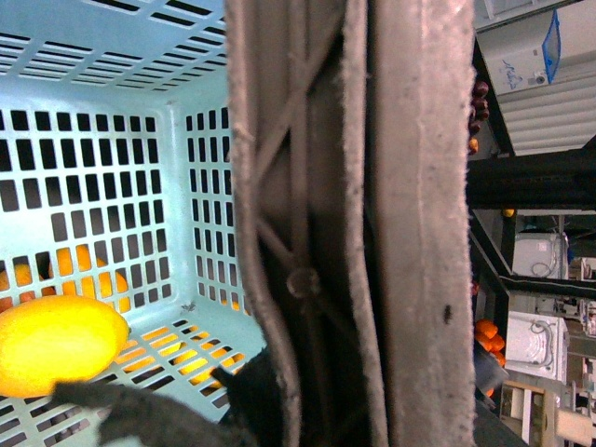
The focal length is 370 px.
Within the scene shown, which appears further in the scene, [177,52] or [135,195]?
[135,195]

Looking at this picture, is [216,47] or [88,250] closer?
[216,47]

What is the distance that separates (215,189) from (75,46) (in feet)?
0.497

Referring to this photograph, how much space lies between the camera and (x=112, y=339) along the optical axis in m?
0.268

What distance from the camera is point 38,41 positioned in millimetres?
190

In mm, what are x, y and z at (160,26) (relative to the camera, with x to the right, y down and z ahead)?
(-71, -104, 190)

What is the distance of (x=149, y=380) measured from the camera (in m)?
0.280

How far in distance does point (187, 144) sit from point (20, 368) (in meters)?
0.210

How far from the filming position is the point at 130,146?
31.9 centimetres

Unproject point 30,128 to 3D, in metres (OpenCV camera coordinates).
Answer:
(-0.191, -0.072, 0.263)

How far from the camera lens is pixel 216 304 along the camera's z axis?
361mm

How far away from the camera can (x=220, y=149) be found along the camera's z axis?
0.313 meters

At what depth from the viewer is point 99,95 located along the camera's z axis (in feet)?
0.953

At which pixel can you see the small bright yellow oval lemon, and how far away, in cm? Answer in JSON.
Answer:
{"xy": [56, 345], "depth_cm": 24.3}

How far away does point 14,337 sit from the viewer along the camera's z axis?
234 mm

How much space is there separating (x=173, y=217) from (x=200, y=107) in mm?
107
